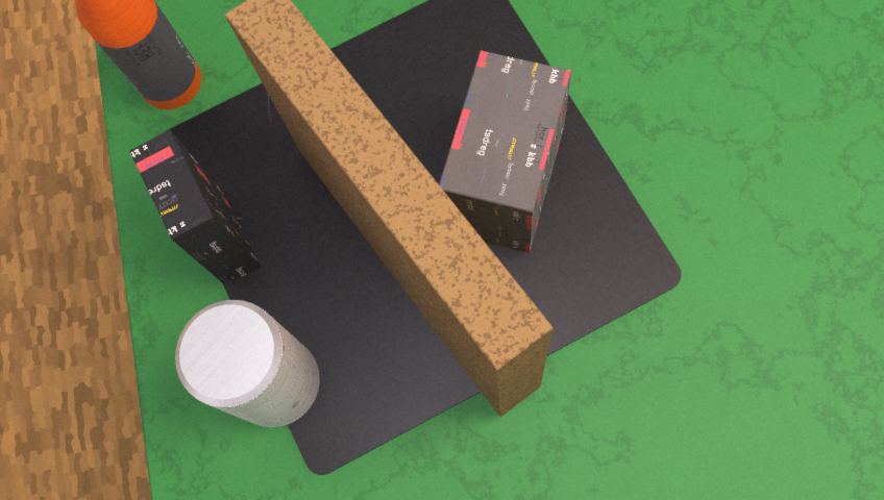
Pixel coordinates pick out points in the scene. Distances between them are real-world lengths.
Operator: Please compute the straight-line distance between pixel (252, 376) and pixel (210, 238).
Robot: 11.3 cm
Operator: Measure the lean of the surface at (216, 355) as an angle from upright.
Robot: 90 degrees
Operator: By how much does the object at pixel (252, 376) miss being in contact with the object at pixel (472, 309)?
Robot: 8.3 cm
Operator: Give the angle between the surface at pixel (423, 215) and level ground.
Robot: 0 degrees
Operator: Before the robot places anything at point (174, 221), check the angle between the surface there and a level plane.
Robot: 0 degrees
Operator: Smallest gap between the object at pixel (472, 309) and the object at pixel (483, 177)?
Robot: 1.6 cm
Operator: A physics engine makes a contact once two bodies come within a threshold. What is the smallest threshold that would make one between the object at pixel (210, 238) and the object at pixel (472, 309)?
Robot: 6.8 cm
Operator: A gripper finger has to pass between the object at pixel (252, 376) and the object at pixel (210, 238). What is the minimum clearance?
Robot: 5.3 cm
